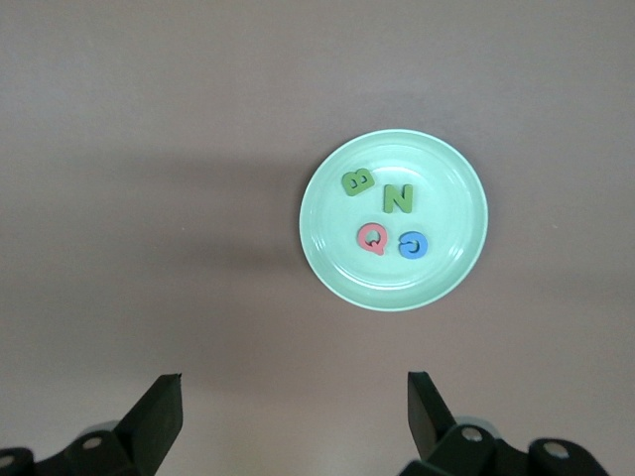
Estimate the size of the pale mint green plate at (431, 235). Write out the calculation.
Actual size ≈ 19.6 cm
Edges: (300, 220), (487, 220)
Size in pixels = 487 − 300 = 187 px
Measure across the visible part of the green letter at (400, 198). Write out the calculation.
Actual size ≈ 3.0 cm
Edges: (384, 198), (412, 198)
Size in pixels = 412 − 384 = 28 px
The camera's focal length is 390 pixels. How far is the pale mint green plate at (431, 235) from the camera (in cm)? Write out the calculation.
Depth = focal length × actual size ÷ size in pixels = 390 × 19.6 ÷ 187 = 40.9 cm
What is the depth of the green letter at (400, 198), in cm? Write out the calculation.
Depth = focal length × actual size ÷ size in pixels = 390 × 3.0 ÷ 28 = 41.8 cm
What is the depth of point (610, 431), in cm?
48.2
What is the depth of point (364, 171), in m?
0.406
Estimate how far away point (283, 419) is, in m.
0.506
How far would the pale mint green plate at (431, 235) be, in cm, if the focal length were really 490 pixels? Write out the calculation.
Depth = focal length × actual size ÷ size in pixels = 490 × 19.6 ÷ 187 = 51.4 cm
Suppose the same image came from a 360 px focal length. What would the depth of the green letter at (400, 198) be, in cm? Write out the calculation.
Depth = focal length × actual size ÷ size in pixels = 360 × 3.0 ÷ 28 = 38.6 cm
